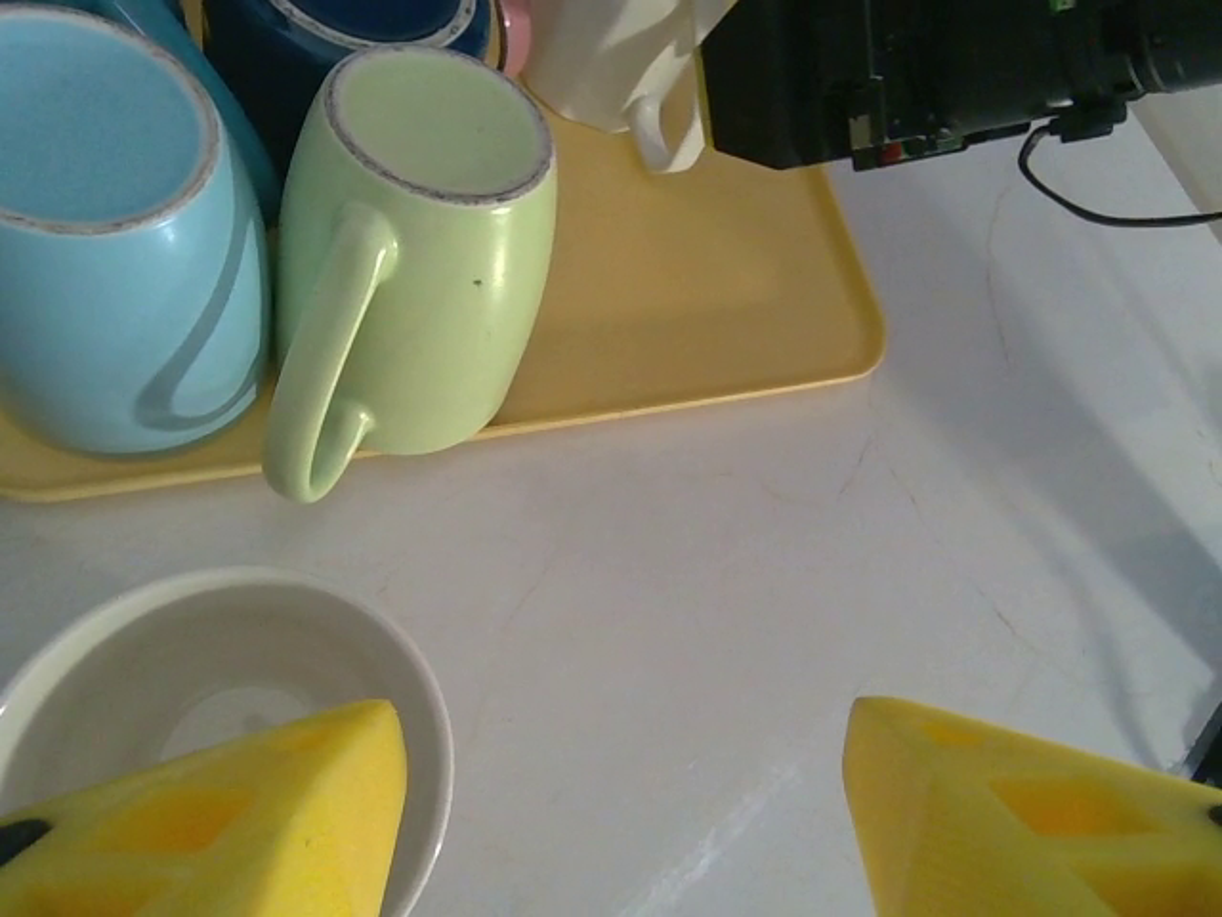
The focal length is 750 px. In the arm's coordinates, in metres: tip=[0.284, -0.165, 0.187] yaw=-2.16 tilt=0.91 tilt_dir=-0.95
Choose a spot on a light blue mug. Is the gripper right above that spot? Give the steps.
Light blue mug: at (115, 230)
Spot straight below the gripper: (406, 749)
Offset right in the image: about -0.084 m
Offset up in the image: about 0.098 m
Image right, in the arm's axes = (cos(yaw), sin(yaw)) = (cos(-2.16), sin(-2.16)) = (-0.556, -0.831)
Image up, in the arm's axes = (-sin(yaw), cos(yaw)) = (0.831, -0.556)
Move = offset right * image right + offset up * image up = -0.084 * (-0.556, -0.831) + 0.098 * (0.831, -0.556) = (0.128, 0.015) m
New position = tip + move = (0.284, -0.165) + (0.128, 0.015) = (0.412, -0.150) m
Length of the move = sqrt(0.128^2 + 0.015^2) = 0.129 m
Lined up (within 0.02 m)? 0.129 >= 0.02, so no
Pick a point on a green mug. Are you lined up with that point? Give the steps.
Green mug: at (430, 249)
Spot straight below the gripper: (406, 749)
Offset right in the image: about -0.021 m, ignoring height (the point only appears right of the landing spot because of the viewpoint)
Offset up in the image: about 0.112 m
Image right, in the arm's axes = (cos(yaw), sin(yaw)) = (cos(-2.16), sin(-2.16)) = (-0.556, -0.831)
Image up, in the arm's axes = (-sin(yaw), cos(yaw)) = (0.831, -0.556)
Move = offset right * image right + offset up * image up = -0.021 * (-0.556, -0.831) + 0.112 * (0.831, -0.556) = (0.105, -0.045) m
New position = tip + move = (0.284, -0.165) + (0.105, -0.045) = (0.389, -0.210) m
Length of the move = sqrt(0.105^2 + (-0.045)^2) = 0.114 m
Lined up (within 0.02 m)? 0.114 >= 0.02, so no
